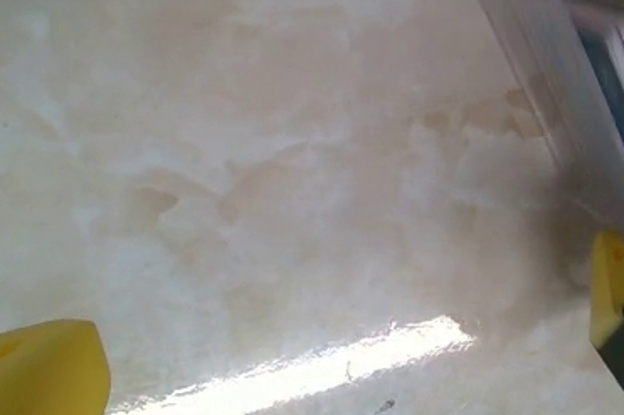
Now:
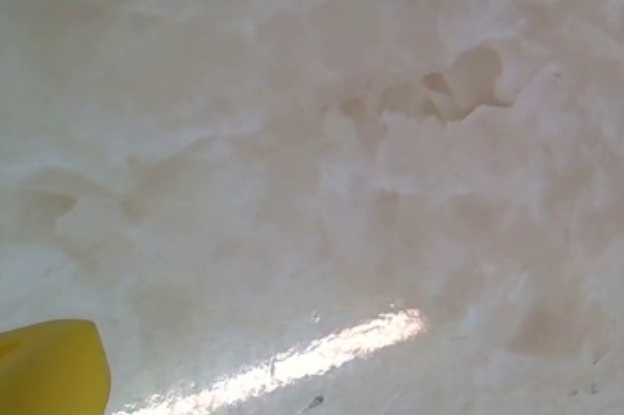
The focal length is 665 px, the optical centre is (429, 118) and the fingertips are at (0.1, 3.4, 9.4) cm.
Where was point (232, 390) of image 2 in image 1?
[311, 388]
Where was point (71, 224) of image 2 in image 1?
[172, 220]
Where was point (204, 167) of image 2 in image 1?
[295, 172]
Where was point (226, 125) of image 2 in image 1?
[317, 133]
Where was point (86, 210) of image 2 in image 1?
[186, 208]
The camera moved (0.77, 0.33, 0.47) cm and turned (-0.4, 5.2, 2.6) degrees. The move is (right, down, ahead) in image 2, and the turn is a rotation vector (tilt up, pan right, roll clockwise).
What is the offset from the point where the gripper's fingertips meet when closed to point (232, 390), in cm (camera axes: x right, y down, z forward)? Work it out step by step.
In image 1: (311, 388)
Lens distortion: small
Corrected for the turn = (311, 388) rotated by (0.4, -5.2, -2.6) degrees = (261, 394)
Shift in x = 261 - 232 = 29 px
Pixels from centre = 261 - 429 = -168 px
Depth = (focal length * move right - pixels from centre * move ahead) / shift = (665 * 0.77 - (-168) * 0.47) / 29 = (512.05 - (-78.96)) / 29 = 591.01 / 29 = 20.4 cm
Right of the camera ~ -6.1 cm
Down from the camera ~ 8.5 cm
Offset = (right, down, depth) - fingertips = (-6.1, 8.5, 20.4) - (0.1, 3.4, 9.4) = (-6.2, 5.1, 11.0) cm
Between the fingers? no
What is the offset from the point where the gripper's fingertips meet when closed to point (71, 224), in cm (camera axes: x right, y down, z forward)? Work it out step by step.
In image 1: (172, 220)
Lens distortion: small, but the point shifts too little to triangulate reliably
Estimated depth ~ 18.0 cm
Right of the camera = (x - centre x) * depth / focal length = (71 - 429) * 18.0 / 665 = -9.7 cm
Down from the camera = (y - centre y) * depth / focal length = (224 - 118) * 18.0 / 665 = 2.9 cm
Offset = (right, down, depth) - fingertips = (-9.7, 2.9, 18.0) - (0.1, 3.4, 9.4) = (-9.8, -0.5, 8.6) cm
Between the fingers? no
